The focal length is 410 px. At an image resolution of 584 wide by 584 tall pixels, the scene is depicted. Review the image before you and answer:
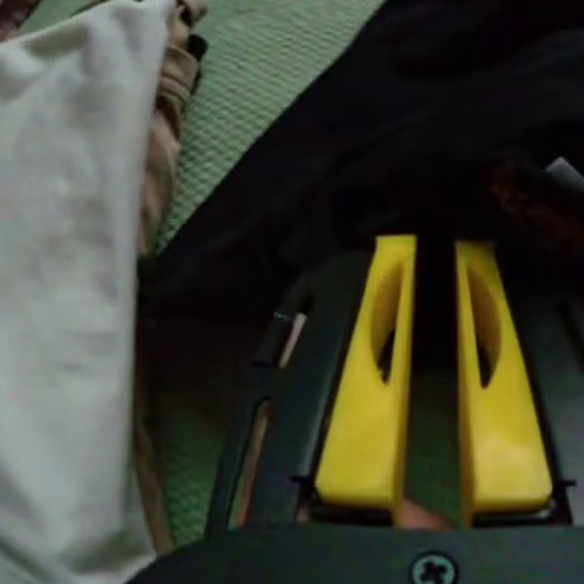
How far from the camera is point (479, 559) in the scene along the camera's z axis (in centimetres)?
4.5

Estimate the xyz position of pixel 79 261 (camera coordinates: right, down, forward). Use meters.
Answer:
(-0.107, -0.013, 0.196)

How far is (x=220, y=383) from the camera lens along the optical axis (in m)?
0.22

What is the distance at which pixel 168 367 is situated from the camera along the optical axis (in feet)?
0.77

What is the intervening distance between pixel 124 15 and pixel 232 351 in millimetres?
206

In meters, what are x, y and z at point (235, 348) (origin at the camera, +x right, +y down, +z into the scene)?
(-0.031, 0.030, 0.226)

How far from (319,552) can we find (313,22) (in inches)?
13.26

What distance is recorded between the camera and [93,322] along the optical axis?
19.1 cm

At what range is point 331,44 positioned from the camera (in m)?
0.27

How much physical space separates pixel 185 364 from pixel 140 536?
0.310 ft

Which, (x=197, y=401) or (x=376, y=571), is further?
(x=197, y=401)

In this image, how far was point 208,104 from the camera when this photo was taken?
0.906 ft

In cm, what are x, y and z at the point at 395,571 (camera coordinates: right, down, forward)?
(1.1, 3.9, 4.8)

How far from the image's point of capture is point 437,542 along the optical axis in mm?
49

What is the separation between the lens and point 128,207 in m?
0.20

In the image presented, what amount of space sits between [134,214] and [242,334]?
0.271ft

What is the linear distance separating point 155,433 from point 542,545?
8.70 inches

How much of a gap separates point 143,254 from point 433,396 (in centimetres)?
16.8

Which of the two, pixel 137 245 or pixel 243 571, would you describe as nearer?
pixel 243 571

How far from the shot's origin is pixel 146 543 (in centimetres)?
18.9
